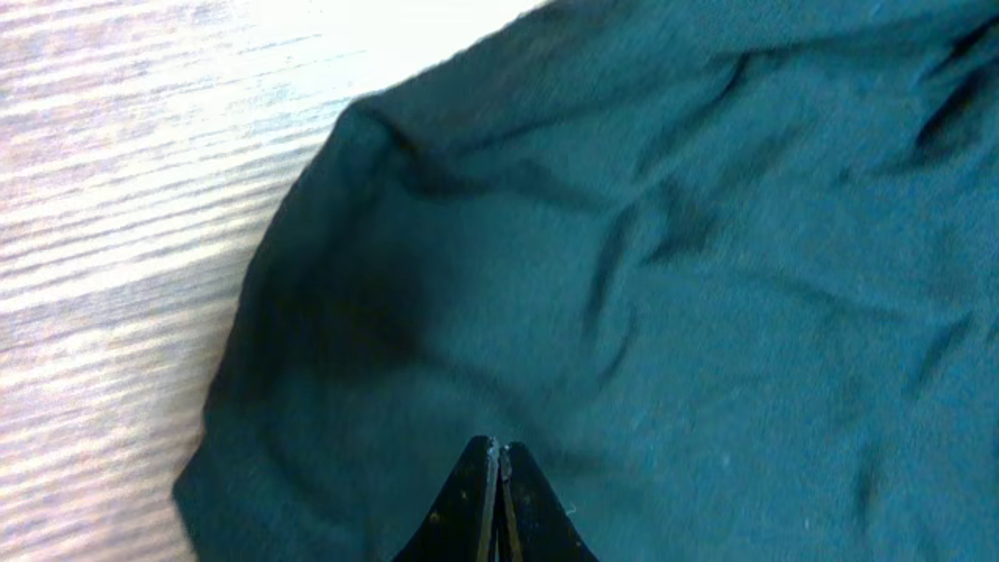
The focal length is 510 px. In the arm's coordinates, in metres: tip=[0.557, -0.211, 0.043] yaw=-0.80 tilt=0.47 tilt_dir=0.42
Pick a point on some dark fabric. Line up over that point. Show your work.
Dark fabric: at (629, 250)
Going straight down, the gripper lands at: (470, 401)
Offset right in the image ≈ 0.045 m
Offset up in the image ≈ 0.042 m
Image right, in the arm's axes = (cos(yaw), sin(yaw)) = (cos(-0.80), sin(-0.80)) = (0.697, -0.717)
Image up, in the arm's axes = (-sin(yaw), cos(yaw)) = (0.717, 0.697)
Move = offset right × image right + offset up × image up = 0.045 × (0.697, -0.717) + 0.042 × (0.717, 0.697) = (0.061, -0.003) m
New position = tip + move = (0.557, -0.211) + (0.061, -0.003) = (0.618, -0.214) m
Length of the move = √(0.061² + (-0.003)²) = 0.061 m
Lined up before moving (within 0.02 m)? 0.061 ≥ 0.02, so no
